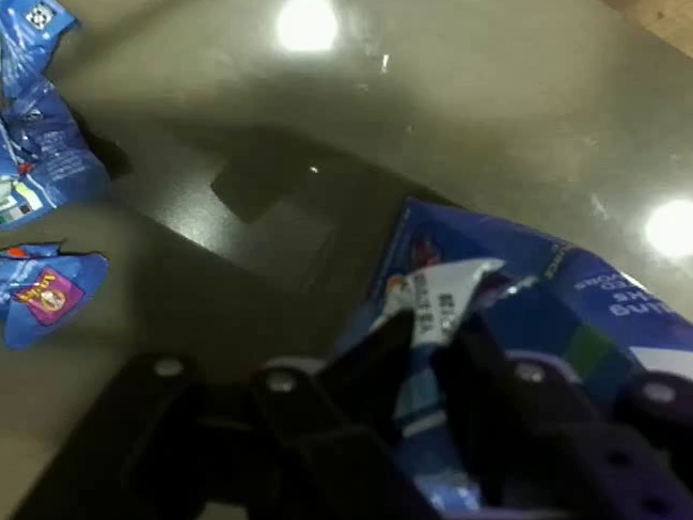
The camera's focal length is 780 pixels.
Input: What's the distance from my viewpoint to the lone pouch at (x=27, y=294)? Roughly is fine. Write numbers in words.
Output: Fifteen inches.
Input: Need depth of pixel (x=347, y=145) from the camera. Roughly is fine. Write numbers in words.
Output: Sixteen inches.
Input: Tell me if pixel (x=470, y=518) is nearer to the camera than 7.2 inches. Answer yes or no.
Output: Yes.
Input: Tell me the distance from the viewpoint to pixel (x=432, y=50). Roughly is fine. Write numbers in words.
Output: Sixteen inches.
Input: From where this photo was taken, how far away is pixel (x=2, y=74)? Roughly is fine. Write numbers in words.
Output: Fifteen inches.
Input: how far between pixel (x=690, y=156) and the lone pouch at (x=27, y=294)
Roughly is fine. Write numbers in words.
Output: Fourteen inches.
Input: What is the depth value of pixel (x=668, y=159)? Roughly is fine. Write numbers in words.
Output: Seventeen inches.
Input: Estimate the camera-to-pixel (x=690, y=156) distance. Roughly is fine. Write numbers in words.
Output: Seventeen inches.
